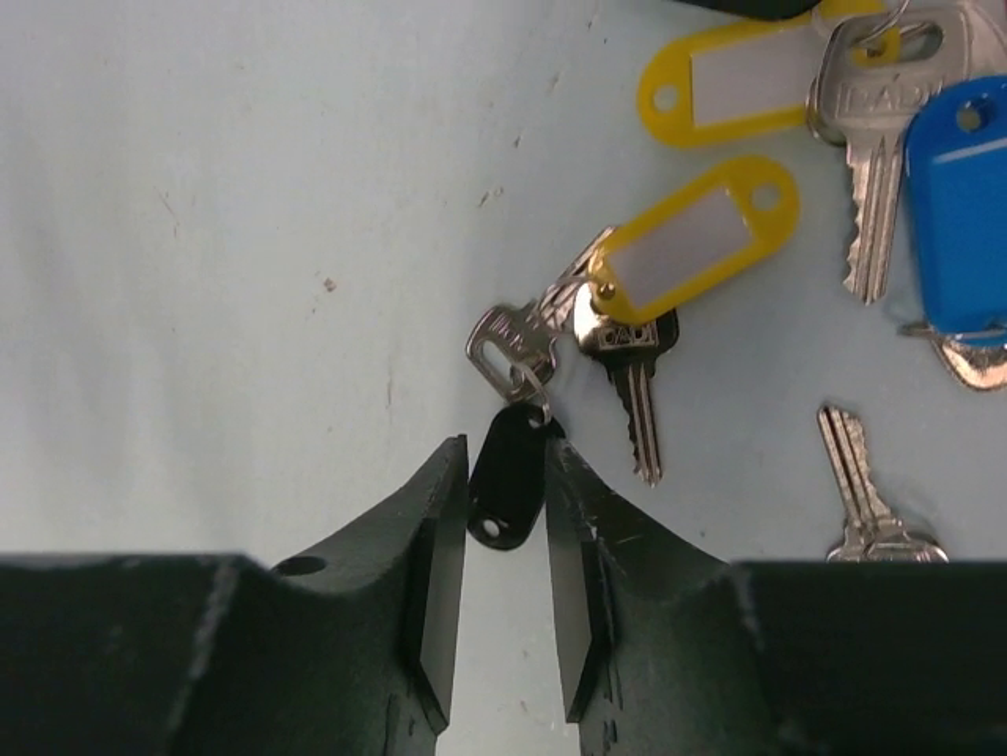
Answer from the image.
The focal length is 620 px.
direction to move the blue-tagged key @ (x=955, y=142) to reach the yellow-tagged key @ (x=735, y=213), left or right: left
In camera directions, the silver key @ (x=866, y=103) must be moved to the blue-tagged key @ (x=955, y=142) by 0.012 m right, 0.010 m down and 0.007 m back.
